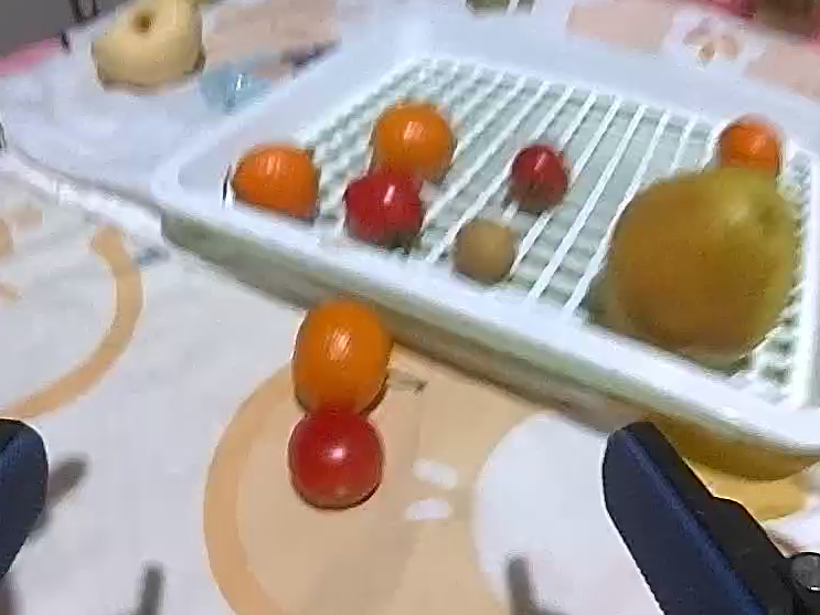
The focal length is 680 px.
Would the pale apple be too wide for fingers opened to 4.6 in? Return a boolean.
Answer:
False
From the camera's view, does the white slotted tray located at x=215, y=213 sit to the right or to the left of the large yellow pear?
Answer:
Left.
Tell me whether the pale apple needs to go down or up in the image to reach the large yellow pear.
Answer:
Down.
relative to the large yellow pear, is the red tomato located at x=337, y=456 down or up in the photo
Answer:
Down.
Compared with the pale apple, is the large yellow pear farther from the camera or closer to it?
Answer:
Closer.
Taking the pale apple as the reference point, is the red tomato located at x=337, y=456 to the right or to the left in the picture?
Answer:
Right.
